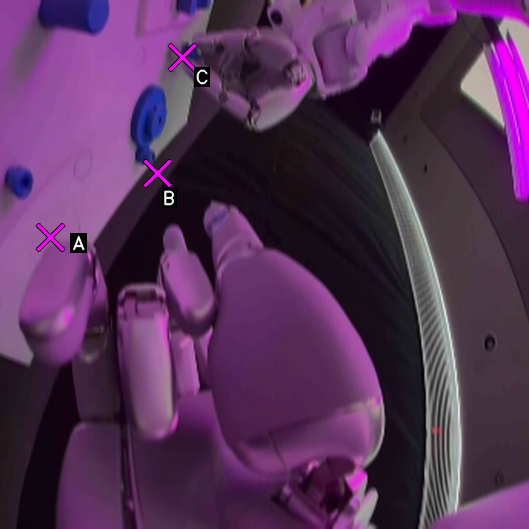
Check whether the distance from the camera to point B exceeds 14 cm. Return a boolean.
True
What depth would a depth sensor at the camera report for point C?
About 20.8 cm
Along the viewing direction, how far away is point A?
About 11.0 cm
